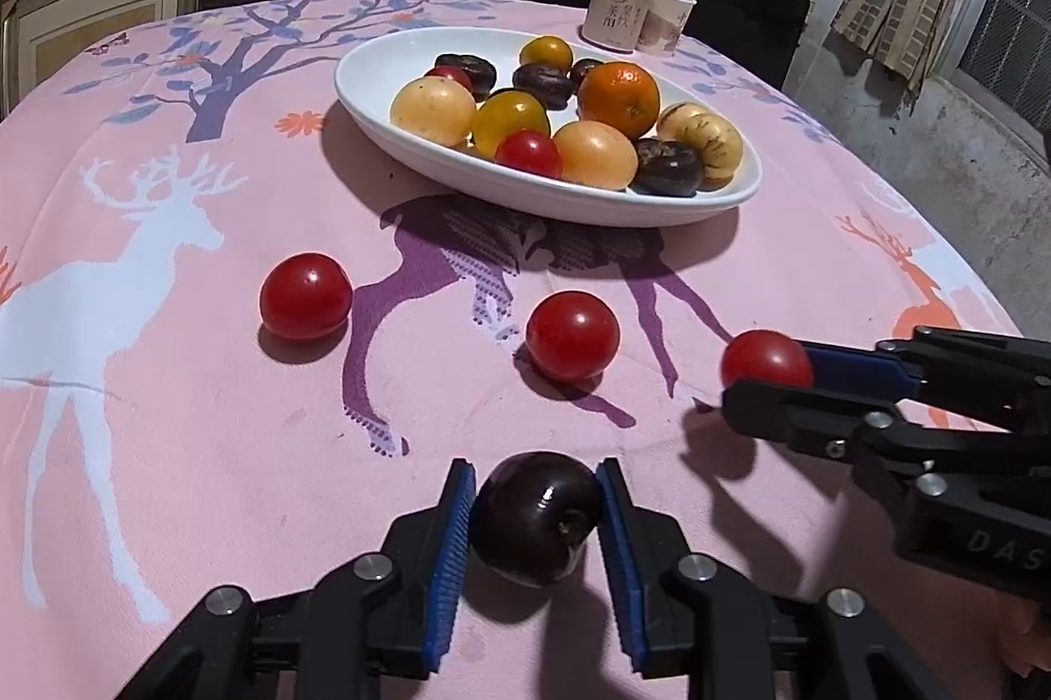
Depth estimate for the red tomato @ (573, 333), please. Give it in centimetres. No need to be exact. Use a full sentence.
The estimated depth of the red tomato @ (573, 333) from the camera is 15 cm.

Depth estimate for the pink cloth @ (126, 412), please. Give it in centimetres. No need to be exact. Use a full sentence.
The estimated depth of the pink cloth @ (126, 412) from the camera is 12 cm.

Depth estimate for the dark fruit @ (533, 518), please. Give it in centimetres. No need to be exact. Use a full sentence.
The estimated depth of the dark fruit @ (533, 518) from the camera is 10 cm.

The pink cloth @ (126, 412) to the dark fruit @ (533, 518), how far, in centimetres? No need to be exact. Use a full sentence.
The straight-line distance between the pink cloth @ (126, 412) and the dark fruit @ (533, 518) is 13 cm.

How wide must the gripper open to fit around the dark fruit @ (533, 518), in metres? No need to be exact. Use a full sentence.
To grasp the dark fruit @ (533, 518), the gripper must open about 0.03 m.

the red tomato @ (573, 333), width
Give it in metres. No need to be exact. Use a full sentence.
To grasp the red tomato @ (573, 333), the gripper must open about 0.03 m.

